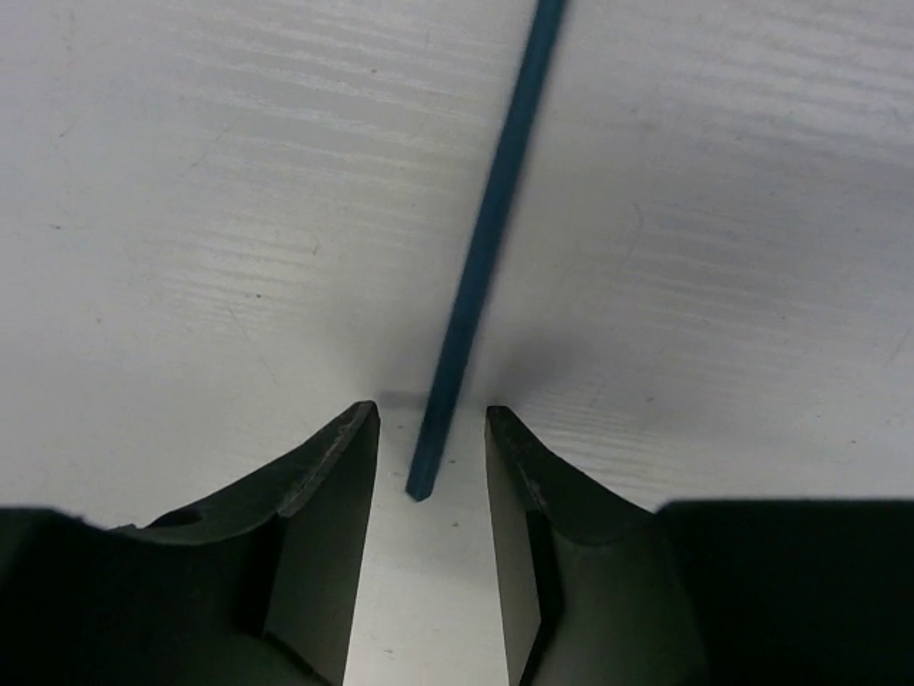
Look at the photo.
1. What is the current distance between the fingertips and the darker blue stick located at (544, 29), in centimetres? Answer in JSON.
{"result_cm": 9}
